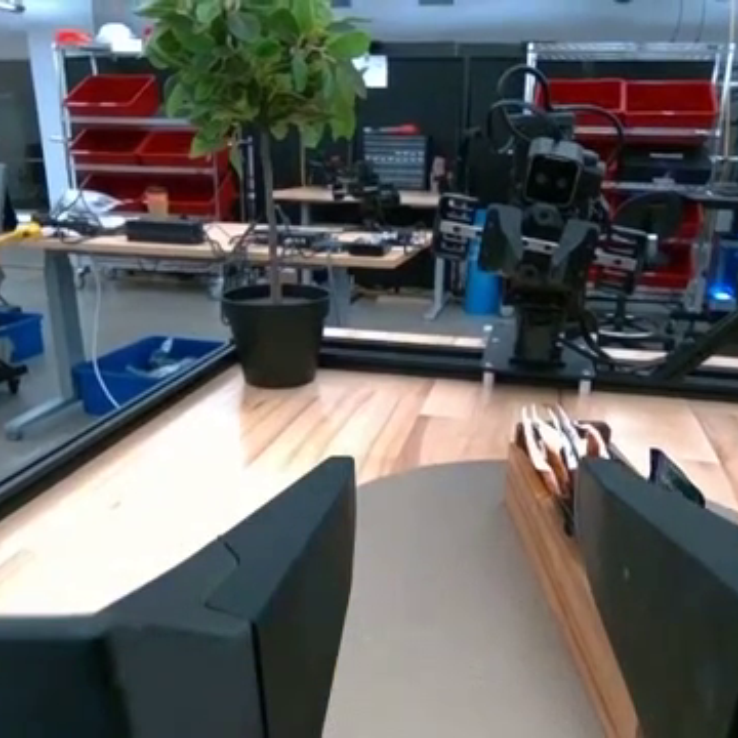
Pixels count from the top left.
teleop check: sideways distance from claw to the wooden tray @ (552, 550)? right: 7.2 centimeters
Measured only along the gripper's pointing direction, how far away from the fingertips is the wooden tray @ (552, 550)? 22.9 centimeters
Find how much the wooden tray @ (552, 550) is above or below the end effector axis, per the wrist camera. down: 17.0 centimeters
